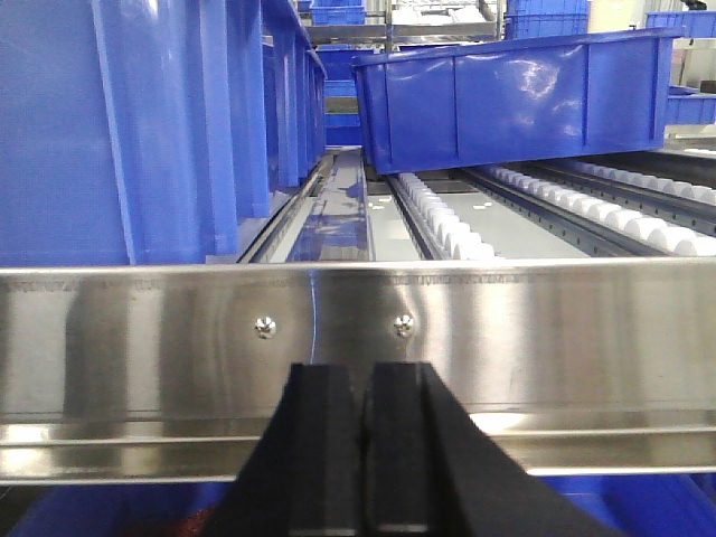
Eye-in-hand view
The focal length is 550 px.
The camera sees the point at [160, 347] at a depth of 0.223 metres.
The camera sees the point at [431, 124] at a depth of 0.821 metres.
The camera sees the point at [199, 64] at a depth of 0.245 metres.
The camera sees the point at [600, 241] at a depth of 0.467 metres.
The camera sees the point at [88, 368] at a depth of 0.226 metres.
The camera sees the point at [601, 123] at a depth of 0.813 metres.
